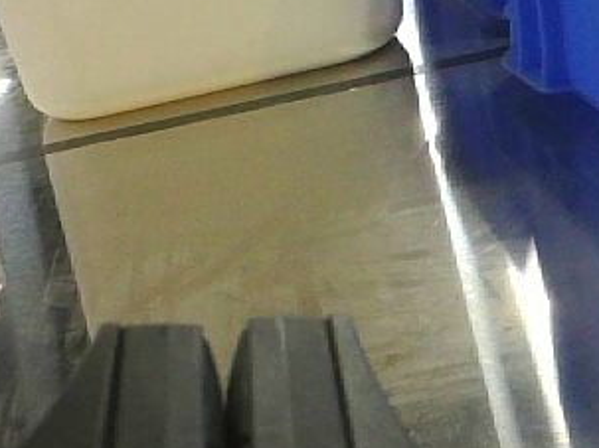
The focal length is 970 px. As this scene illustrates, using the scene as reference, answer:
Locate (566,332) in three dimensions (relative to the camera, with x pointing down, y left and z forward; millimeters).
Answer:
(29, -73, 278)

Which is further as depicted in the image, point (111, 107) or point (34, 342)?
point (111, 107)

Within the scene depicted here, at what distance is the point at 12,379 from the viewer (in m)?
0.30

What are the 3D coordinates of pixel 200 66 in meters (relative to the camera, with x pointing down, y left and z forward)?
(-0.086, 0.053, 0.522)

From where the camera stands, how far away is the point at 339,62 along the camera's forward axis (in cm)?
54.3

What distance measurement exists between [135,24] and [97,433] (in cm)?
44.3

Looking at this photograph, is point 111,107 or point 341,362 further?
point 111,107

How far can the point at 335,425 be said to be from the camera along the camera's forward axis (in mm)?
90

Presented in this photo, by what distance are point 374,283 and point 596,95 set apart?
14.6 centimetres

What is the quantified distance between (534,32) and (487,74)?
0.167 feet

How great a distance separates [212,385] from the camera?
9.9 cm

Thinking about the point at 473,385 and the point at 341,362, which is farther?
the point at 473,385

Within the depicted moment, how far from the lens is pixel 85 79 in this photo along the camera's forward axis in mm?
518

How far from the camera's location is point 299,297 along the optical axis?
0.32 metres

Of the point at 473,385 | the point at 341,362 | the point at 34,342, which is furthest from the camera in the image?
the point at 34,342

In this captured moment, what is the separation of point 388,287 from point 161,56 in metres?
0.25

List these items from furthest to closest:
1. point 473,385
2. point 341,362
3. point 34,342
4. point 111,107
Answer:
point 111,107 > point 34,342 > point 473,385 > point 341,362

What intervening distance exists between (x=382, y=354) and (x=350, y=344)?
0.18 m

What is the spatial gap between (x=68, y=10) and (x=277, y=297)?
0.25m

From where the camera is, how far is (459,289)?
1.010ft

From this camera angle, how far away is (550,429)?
9.46 inches

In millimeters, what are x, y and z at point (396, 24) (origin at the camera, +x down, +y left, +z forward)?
(-112, -55, 545)

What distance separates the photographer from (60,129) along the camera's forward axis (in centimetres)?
53.0
